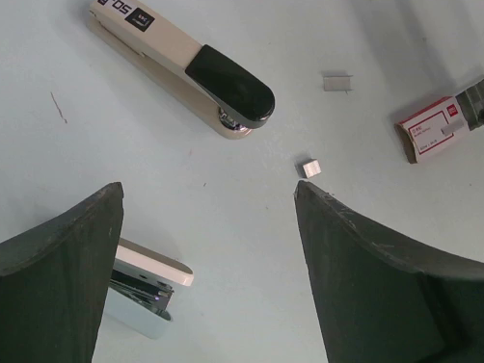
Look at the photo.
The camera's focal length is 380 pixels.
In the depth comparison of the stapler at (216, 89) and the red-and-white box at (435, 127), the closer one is the stapler.
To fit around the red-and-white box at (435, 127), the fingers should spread 4.0 cm.
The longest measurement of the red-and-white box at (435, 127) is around 6.2 cm.
